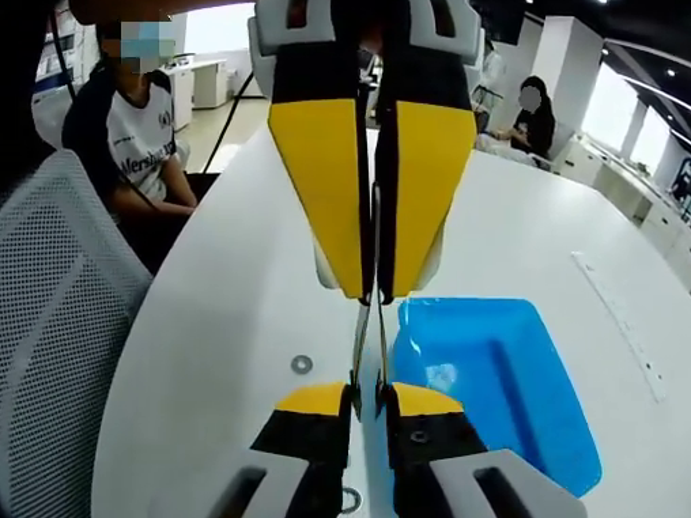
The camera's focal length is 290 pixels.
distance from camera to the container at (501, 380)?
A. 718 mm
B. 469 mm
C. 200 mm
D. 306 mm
C.
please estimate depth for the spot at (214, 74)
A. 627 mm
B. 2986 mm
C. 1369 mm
B.
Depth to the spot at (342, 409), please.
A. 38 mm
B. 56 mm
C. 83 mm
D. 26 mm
C.
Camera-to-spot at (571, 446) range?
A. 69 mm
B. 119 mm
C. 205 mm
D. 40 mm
B.
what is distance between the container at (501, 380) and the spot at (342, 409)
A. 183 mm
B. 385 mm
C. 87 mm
A.
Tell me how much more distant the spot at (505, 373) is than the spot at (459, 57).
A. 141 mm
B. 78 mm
A.
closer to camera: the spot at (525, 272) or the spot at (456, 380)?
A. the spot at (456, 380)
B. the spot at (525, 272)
A.
